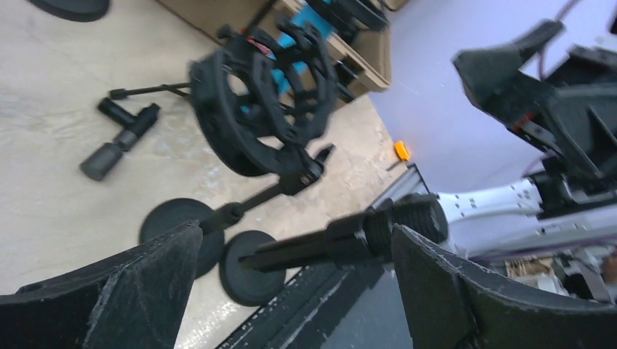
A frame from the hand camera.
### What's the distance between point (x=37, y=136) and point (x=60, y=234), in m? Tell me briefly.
The distance from point (x=37, y=136) to point (x=60, y=234) is 0.115 metres.

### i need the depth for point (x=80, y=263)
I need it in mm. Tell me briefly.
The range from the camera to point (x=80, y=263) is 335 millimetres.

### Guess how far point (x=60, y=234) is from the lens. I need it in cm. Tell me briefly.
The distance between the lens and point (x=60, y=234) is 33.2 centimetres.

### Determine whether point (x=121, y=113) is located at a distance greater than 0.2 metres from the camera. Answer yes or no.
Yes.

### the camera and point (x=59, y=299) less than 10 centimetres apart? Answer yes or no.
Yes.

